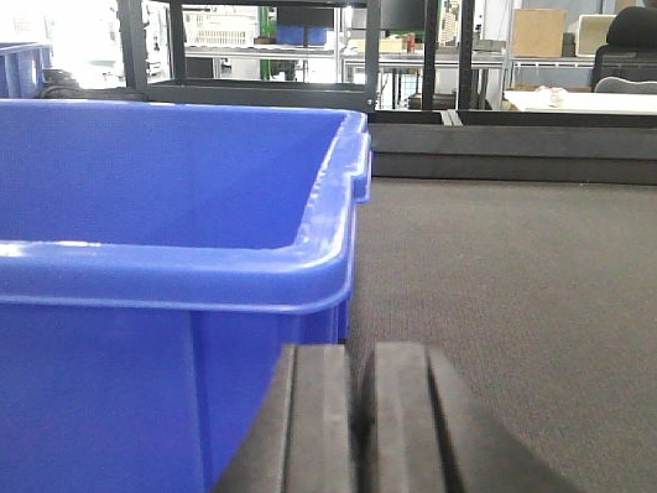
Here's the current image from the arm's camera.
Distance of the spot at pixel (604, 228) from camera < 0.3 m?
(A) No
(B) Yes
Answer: (A) No
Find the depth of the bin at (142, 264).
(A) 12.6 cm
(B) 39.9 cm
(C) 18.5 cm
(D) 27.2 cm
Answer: (C) 18.5 cm
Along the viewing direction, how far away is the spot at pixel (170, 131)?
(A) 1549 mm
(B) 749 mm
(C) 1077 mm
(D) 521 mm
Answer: (D) 521 mm
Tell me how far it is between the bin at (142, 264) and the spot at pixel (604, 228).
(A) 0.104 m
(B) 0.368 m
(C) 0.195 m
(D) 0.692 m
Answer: (D) 0.692 m
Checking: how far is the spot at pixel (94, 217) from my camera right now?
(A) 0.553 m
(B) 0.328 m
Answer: (A) 0.553 m
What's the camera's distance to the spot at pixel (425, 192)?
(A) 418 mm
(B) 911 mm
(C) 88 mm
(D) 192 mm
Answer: (B) 911 mm
